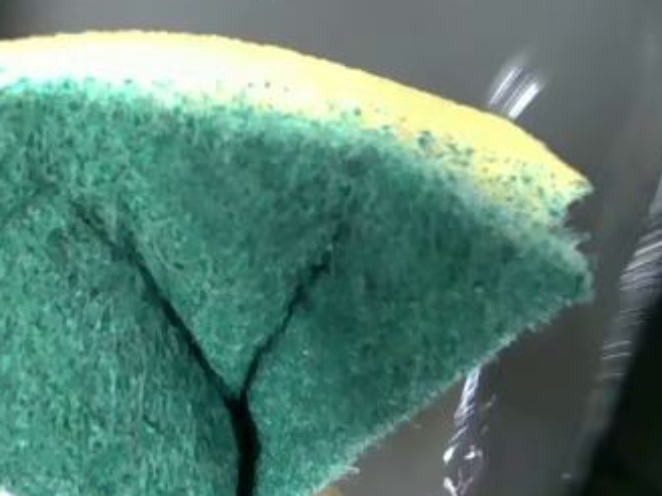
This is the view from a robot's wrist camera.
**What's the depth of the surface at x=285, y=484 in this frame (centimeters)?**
It's about 6.5 centimeters away.

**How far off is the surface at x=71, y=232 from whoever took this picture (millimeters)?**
About 59 millimeters from the camera.

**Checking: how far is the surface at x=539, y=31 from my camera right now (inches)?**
Its depth is about 6.2 inches.

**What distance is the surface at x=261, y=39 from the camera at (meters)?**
0.149 meters, roughly.

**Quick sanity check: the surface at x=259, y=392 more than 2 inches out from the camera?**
Yes

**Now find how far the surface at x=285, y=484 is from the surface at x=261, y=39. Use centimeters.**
My estimate is 11.1 centimeters.

